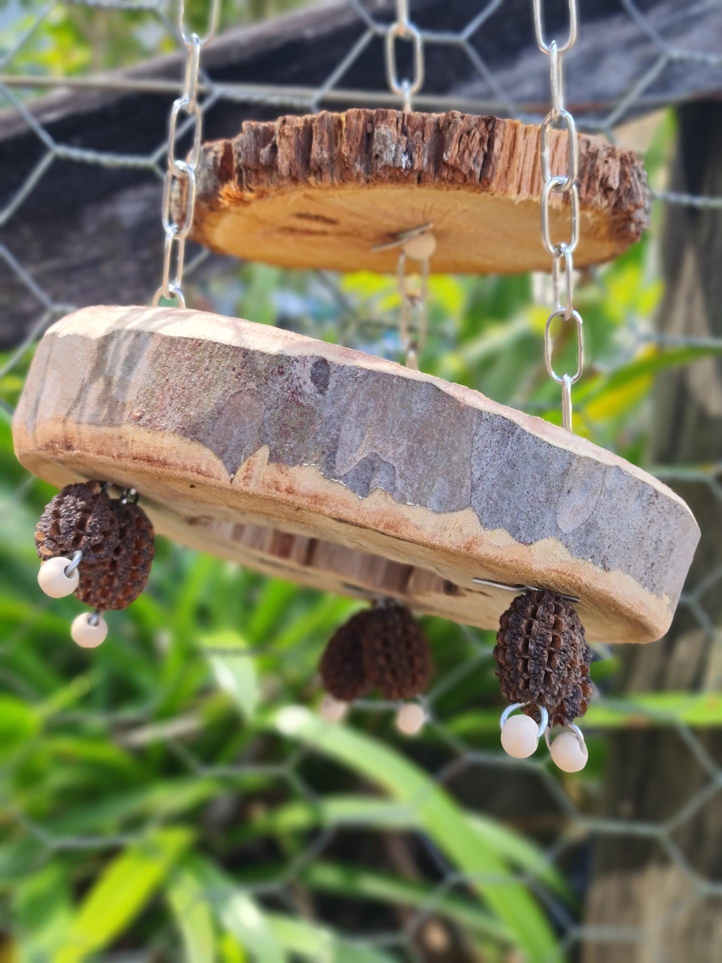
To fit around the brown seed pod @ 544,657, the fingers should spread 2 centimetres.
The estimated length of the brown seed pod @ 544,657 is 3 centimetres.
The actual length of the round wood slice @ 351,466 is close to 16 centimetres.
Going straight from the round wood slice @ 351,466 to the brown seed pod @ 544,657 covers 7 centimetres.
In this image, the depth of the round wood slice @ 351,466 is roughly 32 centimetres.
